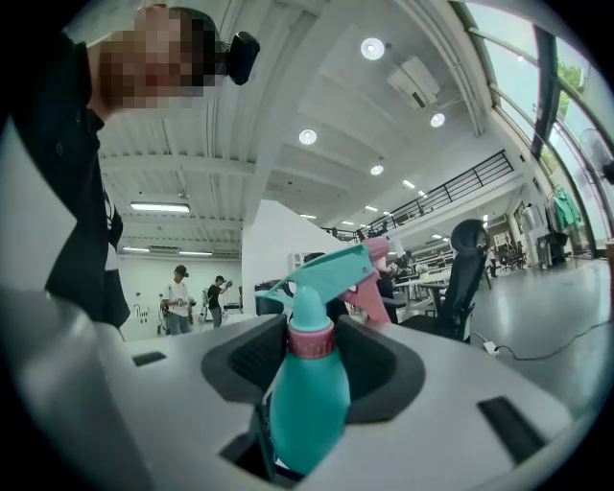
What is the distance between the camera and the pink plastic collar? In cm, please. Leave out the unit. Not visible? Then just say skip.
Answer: 9.1
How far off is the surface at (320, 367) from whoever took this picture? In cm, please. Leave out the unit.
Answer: 8.5
